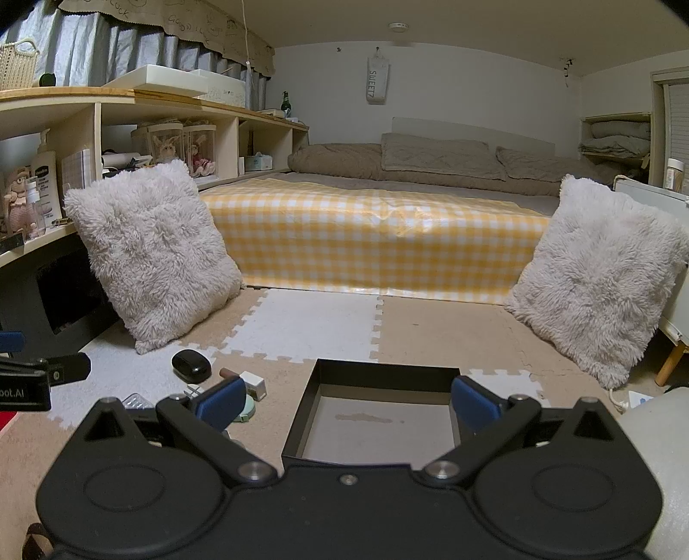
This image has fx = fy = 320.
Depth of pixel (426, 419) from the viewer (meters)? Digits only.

0.408

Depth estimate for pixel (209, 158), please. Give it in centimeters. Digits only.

104.8

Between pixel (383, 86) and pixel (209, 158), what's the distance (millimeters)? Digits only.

1305

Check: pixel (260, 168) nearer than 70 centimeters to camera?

no

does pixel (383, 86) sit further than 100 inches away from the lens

no

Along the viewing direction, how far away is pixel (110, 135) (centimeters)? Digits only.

72.6

